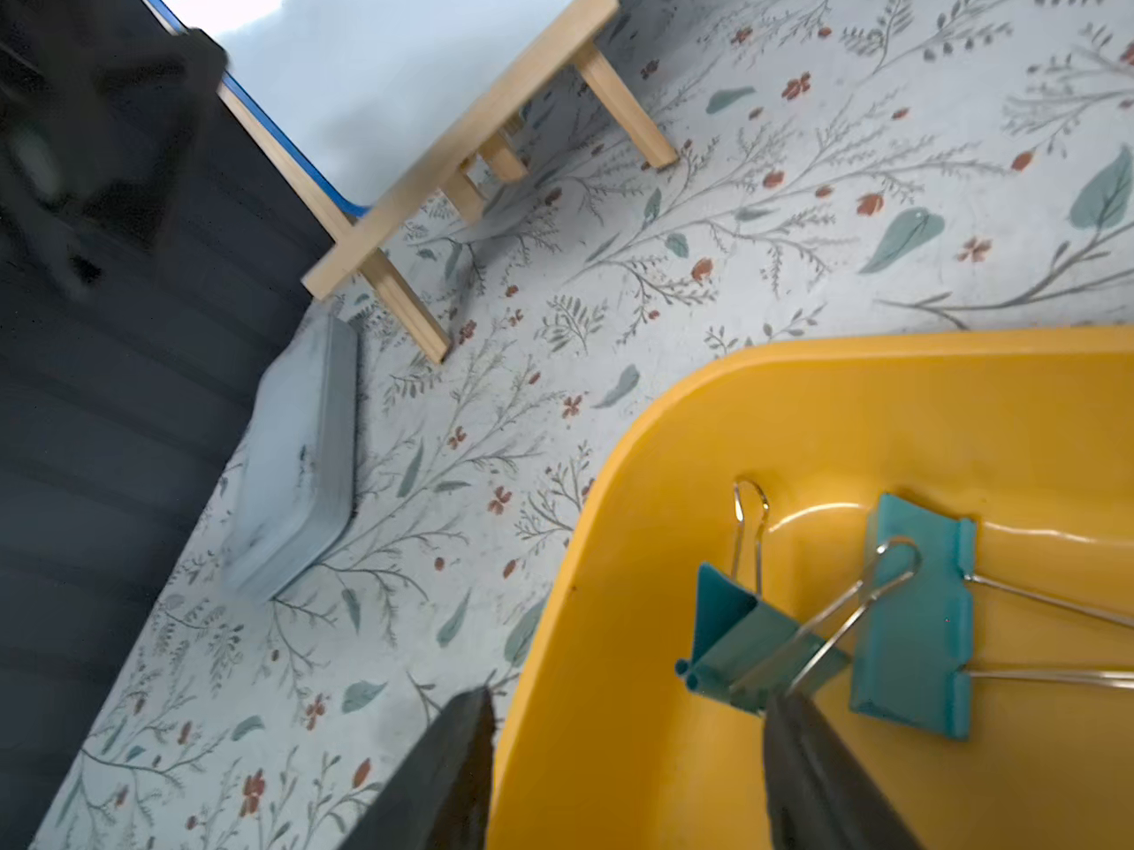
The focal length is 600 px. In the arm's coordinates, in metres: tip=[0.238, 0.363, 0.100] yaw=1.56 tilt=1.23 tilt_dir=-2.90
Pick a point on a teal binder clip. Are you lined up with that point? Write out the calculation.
Teal binder clip: at (910, 685)
Where the gripper would land if lowered vertically: (847, 796)
Offset right in the picture ≈ 0.027 m
Offset up in the picture ≈ 0.018 m
Picture right, in the arm's axes = (cos(yaw), sin(yaw)) = (cos(1.56), sin(1.56)) = (0.011, 1.000)
Picture up, in the arm's axes = (-sin(yaw), cos(yaw)) = (-1.000, 0.011)
Move = offset right × picture right + offset up × picture up = 0.027 × (0.011, 1.000) + 0.018 × (-1.000, 0.011) = (-0.018, 0.027) m
Goal = tip + move = (0.238, 0.363) + (-0.018, 0.027) = (0.220, 0.390) m
Length of the move = √((-0.018)² + 0.027²) = 0.032 m
Lined up (within 0.02 m)? 0.032 ≥ 0.02, so no
